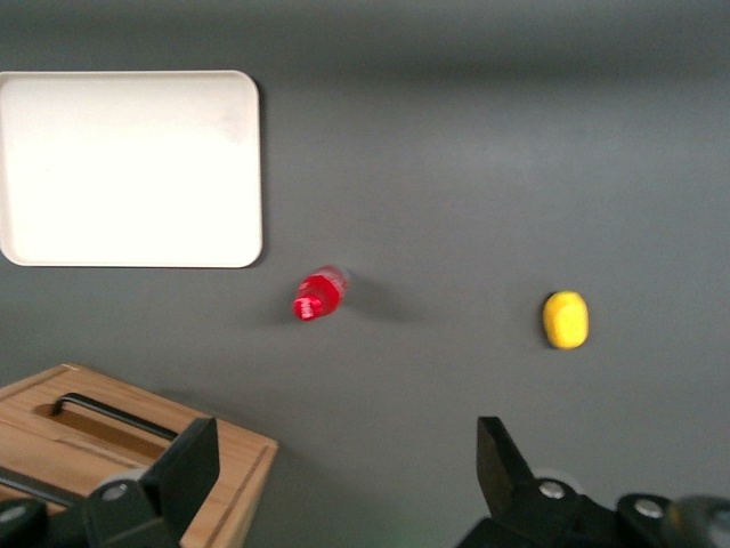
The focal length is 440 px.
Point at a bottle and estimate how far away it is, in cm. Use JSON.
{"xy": [321, 293], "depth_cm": 47.3}
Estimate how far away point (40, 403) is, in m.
0.539
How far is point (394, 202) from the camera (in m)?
0.613
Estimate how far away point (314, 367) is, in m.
0.645
